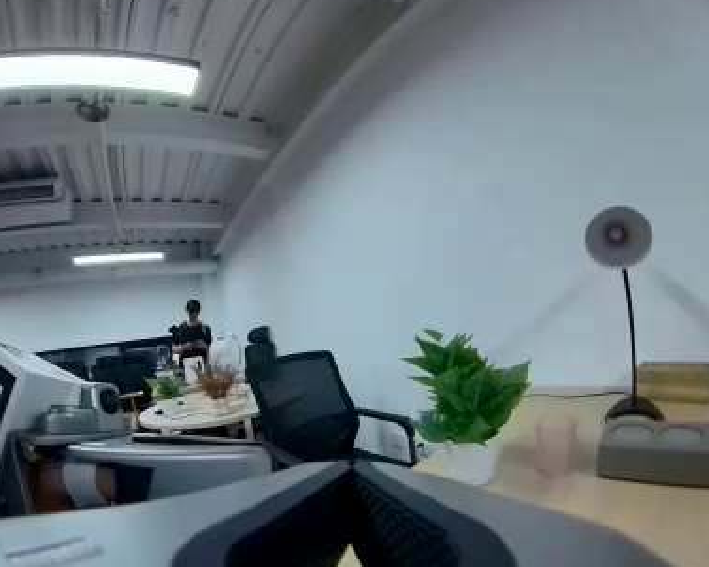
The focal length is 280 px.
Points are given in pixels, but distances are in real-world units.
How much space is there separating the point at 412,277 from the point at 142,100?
7.432 ft

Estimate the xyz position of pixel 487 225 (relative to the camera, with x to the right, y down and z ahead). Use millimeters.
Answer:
(514, -237, 1059)

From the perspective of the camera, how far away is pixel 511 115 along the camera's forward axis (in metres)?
0.95

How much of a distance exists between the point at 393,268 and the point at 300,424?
870mm

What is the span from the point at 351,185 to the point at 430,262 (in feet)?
2.39

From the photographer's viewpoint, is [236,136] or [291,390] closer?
[291,390]

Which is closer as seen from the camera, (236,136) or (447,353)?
(447,353)

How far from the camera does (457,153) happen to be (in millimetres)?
1142

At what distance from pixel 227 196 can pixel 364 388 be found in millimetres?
2878

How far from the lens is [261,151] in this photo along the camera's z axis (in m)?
2.27

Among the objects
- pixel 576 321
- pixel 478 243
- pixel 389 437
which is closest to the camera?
pixel 576 321

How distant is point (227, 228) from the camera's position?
10.907ft

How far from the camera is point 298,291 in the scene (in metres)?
2.20

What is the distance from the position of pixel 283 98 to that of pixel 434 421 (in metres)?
2.44

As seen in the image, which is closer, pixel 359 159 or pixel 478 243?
pixel 478 243

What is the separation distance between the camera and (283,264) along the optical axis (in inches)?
93.51

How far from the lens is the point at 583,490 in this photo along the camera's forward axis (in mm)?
308

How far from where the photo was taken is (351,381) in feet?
5.69

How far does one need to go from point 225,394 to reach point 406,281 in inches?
38.87

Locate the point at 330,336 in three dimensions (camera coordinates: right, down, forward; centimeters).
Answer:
(-16.0, 35.4, 189.2)

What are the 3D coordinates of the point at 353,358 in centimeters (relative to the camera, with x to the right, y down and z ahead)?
(-0.6, 46.4, 171.2)

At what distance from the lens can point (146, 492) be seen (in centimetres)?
9.5

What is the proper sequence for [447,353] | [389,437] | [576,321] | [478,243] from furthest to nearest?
[389,437], [478,243], [576,321], [447,353]
